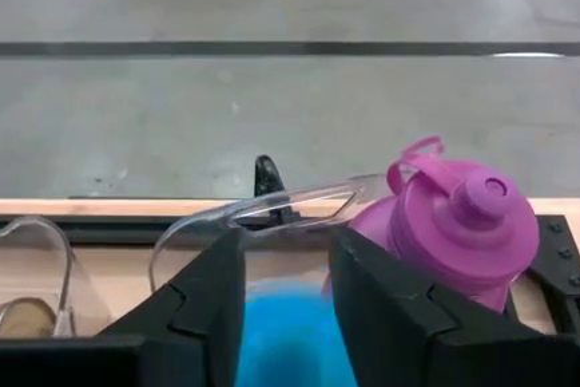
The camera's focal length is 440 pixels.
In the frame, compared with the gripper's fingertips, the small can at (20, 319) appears lower.
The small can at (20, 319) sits 20.8 centimeters from the gripper's fingertips.
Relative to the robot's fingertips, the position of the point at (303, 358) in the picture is lower.
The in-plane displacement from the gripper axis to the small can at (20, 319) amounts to 14.4 centimeters to the left and 10.7 centimeters down.
